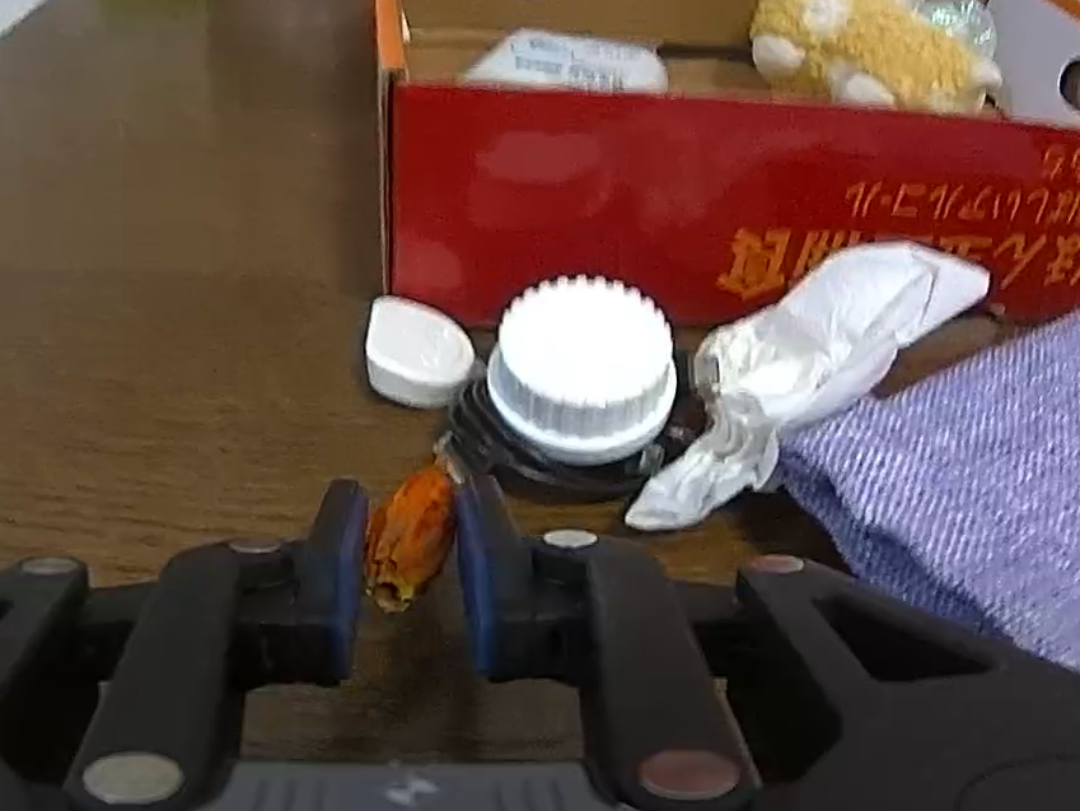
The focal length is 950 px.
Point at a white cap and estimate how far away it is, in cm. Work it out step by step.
Position in the image: (581, 377)
Edges: (487, 370), (674, 370)
Size in pixels = 674 - 487 = 187 px
True size ≈ 3.9 cm
Depth = focal length · true size / size in pixels = 950 · 3.9 / 187 = 19.8 cm
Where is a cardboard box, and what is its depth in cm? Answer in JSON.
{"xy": [709, 192], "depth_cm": 22.5}
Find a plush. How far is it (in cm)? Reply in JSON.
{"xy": [836, 26], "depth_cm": 34.2}
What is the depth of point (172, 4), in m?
0.496
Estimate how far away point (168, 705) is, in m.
0.068
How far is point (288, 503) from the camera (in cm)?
19.9
